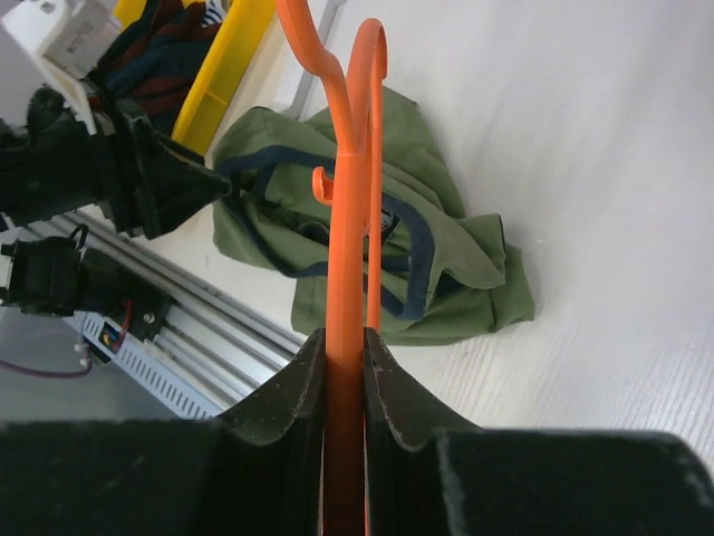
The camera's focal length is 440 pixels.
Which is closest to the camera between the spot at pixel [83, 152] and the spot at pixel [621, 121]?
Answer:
the spot at pixel [83, 152]
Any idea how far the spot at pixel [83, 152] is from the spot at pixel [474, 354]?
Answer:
approximately 336 mm
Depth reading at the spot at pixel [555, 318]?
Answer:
approximately 363 mm
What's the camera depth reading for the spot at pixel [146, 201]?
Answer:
approximately 306 mm
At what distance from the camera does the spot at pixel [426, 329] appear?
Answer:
approximately 382 mm
